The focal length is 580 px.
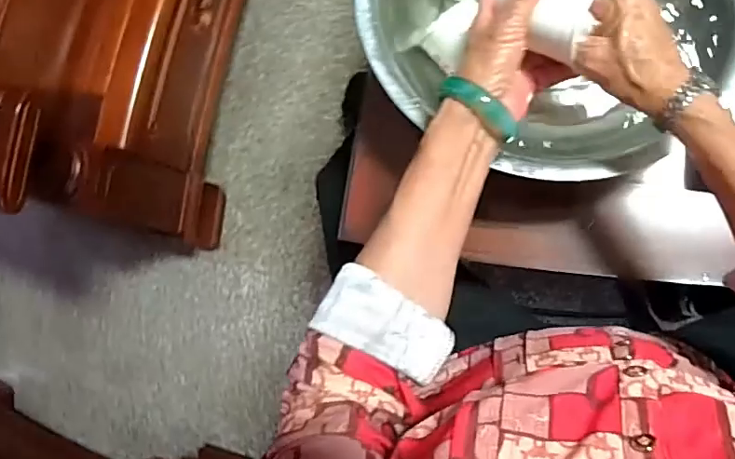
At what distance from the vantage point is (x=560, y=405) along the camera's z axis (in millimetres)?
270

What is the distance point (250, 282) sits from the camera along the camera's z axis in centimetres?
114.2

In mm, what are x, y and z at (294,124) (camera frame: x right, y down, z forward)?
(-149, -203, 1128)

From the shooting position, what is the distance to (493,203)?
0.67m

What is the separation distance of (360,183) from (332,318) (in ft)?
0.73

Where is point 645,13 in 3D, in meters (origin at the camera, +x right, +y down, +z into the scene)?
(0.181, -0.141, 0.327)

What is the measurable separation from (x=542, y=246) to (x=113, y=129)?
0.70 m

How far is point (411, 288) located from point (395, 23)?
249 millimetres

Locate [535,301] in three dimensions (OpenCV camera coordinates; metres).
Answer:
(0.311, 0.141, 1.050)

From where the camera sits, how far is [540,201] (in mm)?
627

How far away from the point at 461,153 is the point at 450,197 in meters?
0.03

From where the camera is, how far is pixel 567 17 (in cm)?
35.1

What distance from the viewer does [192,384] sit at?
45.49 inches

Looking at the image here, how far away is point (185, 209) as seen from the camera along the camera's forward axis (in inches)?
41.24

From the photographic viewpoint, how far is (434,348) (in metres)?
0.36

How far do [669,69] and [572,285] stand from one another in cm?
75.5

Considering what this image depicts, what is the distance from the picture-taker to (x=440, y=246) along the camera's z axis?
373 millimetres
